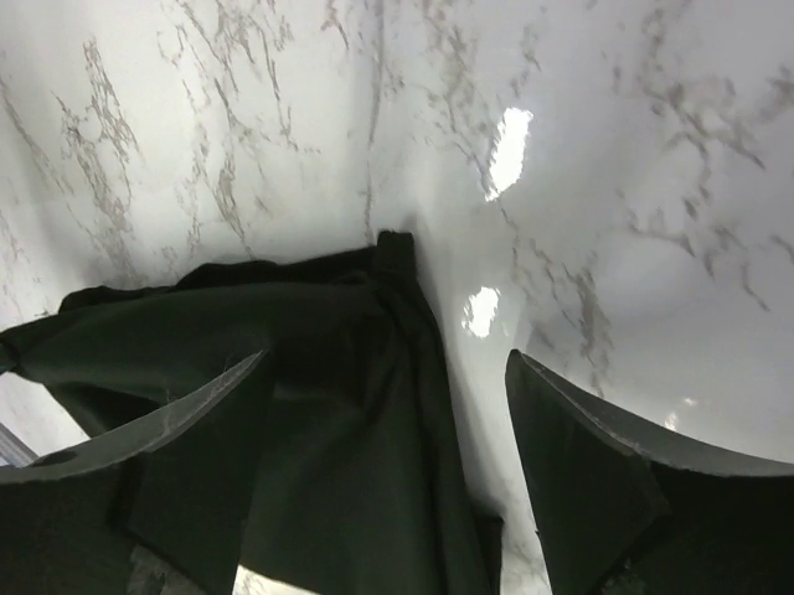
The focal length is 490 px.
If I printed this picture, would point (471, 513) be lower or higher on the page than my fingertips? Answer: lower
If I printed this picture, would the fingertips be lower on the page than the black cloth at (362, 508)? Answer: no
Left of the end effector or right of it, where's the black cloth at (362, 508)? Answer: left
